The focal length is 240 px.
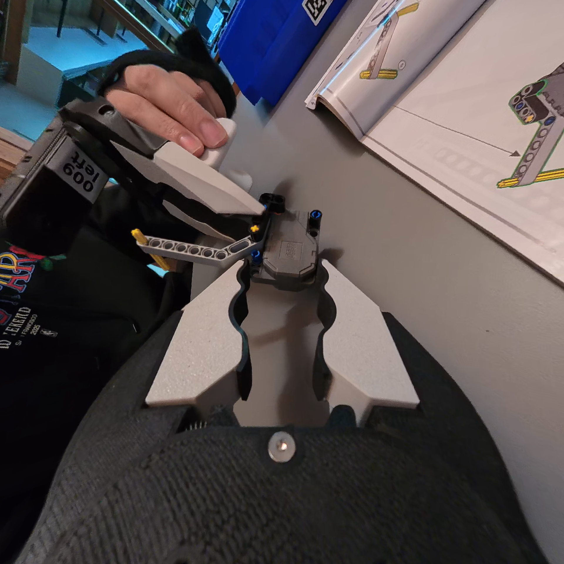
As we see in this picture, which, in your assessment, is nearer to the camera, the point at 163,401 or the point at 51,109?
the point at 163,401

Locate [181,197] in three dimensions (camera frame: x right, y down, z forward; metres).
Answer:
(-0.075, -0.063, 0.176)

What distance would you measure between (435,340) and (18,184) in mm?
257

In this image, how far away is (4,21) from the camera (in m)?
3.230

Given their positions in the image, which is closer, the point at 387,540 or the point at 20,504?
the point at 387,540

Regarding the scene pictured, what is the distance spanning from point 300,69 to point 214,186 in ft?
1.199

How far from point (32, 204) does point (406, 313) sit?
238 millimetres

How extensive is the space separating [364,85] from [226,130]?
0.099 meters

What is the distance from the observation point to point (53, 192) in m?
0.165

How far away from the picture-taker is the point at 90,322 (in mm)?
303

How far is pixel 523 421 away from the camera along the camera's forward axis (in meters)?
0.077

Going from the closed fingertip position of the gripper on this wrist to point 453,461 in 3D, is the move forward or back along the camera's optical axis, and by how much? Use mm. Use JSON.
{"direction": "back", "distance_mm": 102}

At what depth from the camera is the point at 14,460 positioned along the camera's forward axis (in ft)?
0.716

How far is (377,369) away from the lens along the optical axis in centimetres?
7.0

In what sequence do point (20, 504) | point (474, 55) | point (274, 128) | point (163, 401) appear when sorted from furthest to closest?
point (274, 128), point (20, 504), point (474, 55), point (163, 401)

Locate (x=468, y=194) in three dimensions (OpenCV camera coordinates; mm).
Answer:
(89, -42, 113)

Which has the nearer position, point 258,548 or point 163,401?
point 258,548

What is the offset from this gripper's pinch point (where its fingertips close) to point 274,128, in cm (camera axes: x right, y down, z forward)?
(-1.1, -21.6, 20.2)

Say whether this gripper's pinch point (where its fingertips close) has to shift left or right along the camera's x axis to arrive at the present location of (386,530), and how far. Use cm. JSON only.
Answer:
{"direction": "right", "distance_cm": 1.7}

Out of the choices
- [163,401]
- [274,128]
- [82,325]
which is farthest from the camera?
[274,128]

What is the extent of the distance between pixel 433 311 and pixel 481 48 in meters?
0.156

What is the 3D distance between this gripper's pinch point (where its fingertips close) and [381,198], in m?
0.076

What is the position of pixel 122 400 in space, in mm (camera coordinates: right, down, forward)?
(-42, 31, 62)

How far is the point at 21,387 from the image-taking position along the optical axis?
0.781 feet

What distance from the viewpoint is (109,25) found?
4579 millimetres

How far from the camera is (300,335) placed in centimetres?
16.5

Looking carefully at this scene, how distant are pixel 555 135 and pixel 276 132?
1.035 feet
